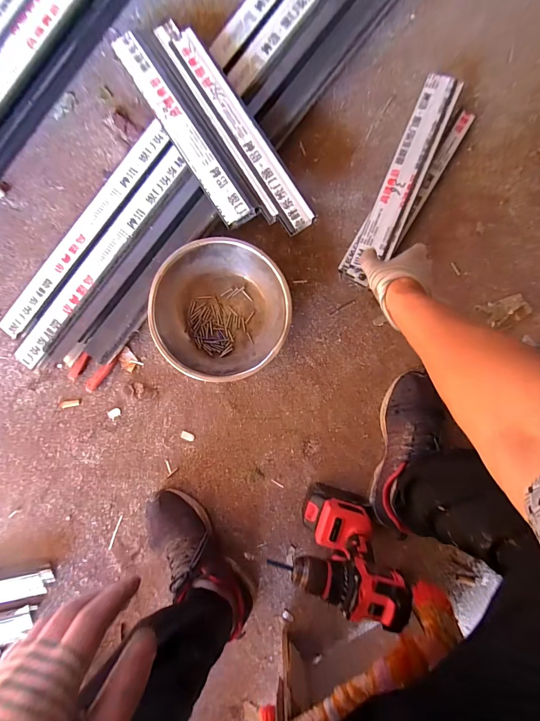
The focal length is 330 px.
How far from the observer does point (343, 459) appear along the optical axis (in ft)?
2.093

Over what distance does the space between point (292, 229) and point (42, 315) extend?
0.471 meters

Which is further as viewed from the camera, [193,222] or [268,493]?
[268,493]

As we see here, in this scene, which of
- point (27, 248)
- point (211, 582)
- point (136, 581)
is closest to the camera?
point (136, 581)

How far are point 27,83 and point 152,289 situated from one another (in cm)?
41.3

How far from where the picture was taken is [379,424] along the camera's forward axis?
632mm

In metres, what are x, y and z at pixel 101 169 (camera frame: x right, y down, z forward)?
(-0.317, -0.358, 0.618)

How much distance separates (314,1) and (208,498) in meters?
0.911

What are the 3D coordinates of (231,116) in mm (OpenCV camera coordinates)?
(-64, -402, 542)

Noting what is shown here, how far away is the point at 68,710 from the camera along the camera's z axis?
19.6 cm

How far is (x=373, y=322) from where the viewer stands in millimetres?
629

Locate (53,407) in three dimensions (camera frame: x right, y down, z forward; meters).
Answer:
(-0.412, 0.089, 0.628)

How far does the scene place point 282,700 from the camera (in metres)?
0.512

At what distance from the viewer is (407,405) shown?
0.583 metres

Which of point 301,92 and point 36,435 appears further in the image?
point 36,435

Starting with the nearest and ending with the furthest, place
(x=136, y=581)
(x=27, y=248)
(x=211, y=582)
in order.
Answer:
(x=136, y=581)
(x=211, y=582)
(x=27, y=248)

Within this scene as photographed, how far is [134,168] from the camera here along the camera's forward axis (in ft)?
1.924

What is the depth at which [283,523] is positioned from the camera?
0.641 m

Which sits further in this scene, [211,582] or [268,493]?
[268,493]

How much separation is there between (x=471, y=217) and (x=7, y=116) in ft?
2.765

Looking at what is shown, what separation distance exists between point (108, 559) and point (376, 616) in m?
0.507

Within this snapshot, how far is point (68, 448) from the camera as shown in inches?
24.78

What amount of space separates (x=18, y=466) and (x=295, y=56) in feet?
2.948
